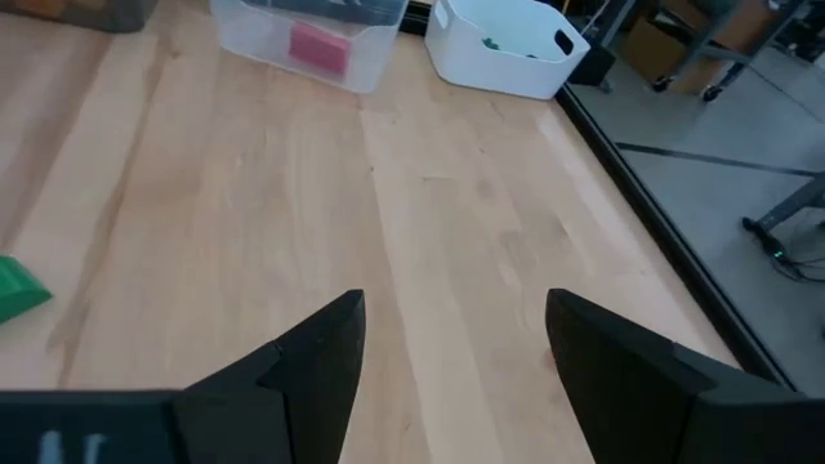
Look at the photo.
Q: How far is the red block at <319, 49> laterally from where the fingertips are, in cm?
A: Left 10.6 centimetres.
Q: How far is the green block at <23, 291> laterally from where the fingertips are, in cm?
A: Left 20.9 centimetres.
Q: Estimate how much forward motion is left before the fingertips come level with the red block at <319, 49>. In cm, please.
A: 35.6 centimetres.
Q: How far forward until the jaws are level with the green block at <23, 291>, in cm?
A: 9.1 centimetres.
Q: Determine the vertical component, in the gripper camera image, of the red block at <319, 49>'s offset from the gripper's pointing line. In cm, please.
A: Up 8.3 centimetres.
